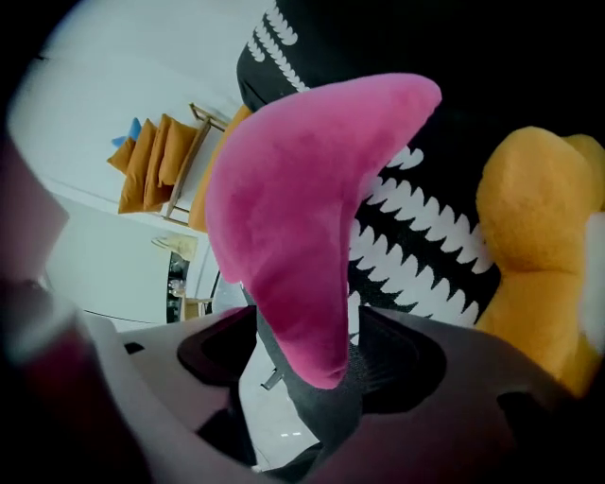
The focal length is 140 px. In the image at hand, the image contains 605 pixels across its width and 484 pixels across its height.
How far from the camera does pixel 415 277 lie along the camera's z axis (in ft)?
0.364

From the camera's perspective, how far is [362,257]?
0.491 ft

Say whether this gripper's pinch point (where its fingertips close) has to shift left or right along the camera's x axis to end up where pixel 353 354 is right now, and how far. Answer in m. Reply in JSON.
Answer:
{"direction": "right", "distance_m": 0.062}

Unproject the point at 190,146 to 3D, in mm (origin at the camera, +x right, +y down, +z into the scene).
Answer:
(-617, -505, 572)

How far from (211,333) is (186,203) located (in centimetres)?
129.7

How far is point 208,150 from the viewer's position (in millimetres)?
819

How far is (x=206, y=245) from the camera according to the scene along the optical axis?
1213 millimetres

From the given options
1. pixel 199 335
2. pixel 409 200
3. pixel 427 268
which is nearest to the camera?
pixel 199 335

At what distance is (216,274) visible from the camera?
1.422 metres

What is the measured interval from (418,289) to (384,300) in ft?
0.112

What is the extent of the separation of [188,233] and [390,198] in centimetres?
147.3

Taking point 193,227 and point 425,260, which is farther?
point 193,227

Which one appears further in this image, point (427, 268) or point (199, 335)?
point (427, 268)

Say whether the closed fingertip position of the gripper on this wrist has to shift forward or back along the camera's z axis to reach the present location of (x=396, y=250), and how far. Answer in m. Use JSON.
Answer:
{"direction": "forward", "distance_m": 0.021}

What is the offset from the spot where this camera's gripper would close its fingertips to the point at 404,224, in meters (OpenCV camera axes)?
(0.109, -0.068, 0.022)

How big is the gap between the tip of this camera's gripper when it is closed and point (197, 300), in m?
1.374

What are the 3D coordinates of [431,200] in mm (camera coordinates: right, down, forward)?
(128, -38, 114)

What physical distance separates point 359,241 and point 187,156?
94.2cm

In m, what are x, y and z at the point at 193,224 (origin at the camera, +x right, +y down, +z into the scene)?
(-0.466, -0.061, 0.511)

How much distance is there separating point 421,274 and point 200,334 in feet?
0.529

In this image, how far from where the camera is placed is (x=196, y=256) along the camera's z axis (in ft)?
3.966

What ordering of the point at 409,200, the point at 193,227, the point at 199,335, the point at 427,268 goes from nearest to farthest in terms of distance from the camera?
1. the point at 199,335
2. the point at 427,268
3. the point at 409,200
4. the point at 193,227

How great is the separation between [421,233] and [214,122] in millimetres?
1180

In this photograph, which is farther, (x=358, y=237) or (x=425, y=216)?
(x=358, y=237)

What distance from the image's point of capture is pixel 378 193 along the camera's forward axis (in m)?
0.154

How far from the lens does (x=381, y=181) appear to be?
0.155 metres

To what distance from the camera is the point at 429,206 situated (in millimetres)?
114
